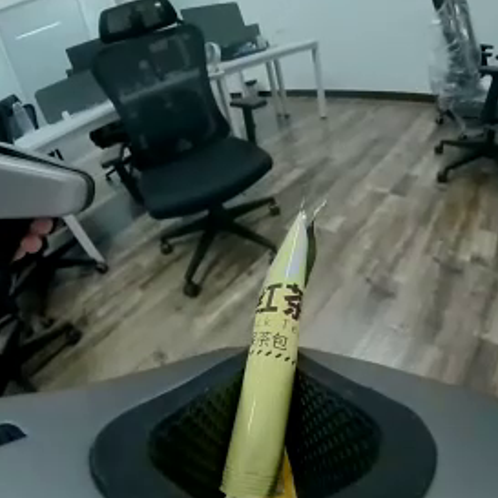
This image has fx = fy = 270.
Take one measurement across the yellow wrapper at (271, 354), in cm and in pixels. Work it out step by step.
Real span ≈ 1.6 cm
Edge pixels: (249, 350), (296, 359)
Span in pixels = √((296 − 249)² + (359 − 350)²) = 48 px
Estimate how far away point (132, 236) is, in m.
1.602
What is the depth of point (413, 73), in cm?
241.2
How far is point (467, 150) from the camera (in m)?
1.588
